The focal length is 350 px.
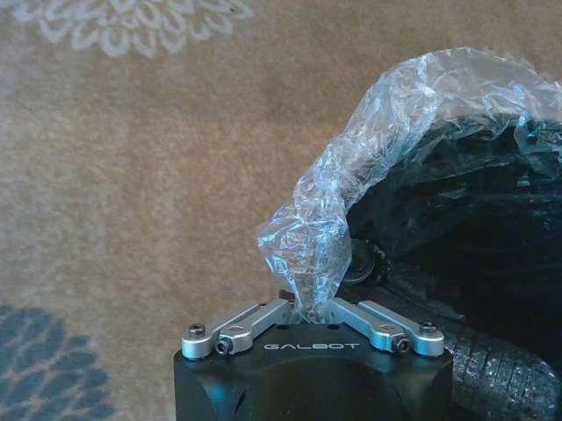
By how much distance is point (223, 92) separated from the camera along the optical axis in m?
0.524

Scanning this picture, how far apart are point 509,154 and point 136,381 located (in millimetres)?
392

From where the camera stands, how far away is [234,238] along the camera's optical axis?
44.3 centimetres

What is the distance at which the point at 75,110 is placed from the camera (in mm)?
462

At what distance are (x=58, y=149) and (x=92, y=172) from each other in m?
0.054

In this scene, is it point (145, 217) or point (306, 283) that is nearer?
point (306, 283)

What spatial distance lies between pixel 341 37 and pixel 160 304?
0.542 metres

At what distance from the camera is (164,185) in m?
0.450

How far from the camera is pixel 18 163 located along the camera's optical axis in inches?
16.56

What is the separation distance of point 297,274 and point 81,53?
515 mm

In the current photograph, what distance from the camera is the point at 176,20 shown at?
55.6cm

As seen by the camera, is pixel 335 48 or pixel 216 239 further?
pixel 335 48

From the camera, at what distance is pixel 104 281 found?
15.43 inches

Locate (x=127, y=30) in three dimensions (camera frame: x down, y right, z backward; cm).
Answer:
(-28.7, -23.9, -53.0)

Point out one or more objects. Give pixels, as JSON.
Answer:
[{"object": "clear liner bag", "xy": [351, 203]}]

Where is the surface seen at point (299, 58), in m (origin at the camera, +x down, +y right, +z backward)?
(-0.266, 0.028, -0.582)

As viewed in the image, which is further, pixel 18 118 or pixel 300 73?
pixel 300 73

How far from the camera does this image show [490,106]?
182 mm
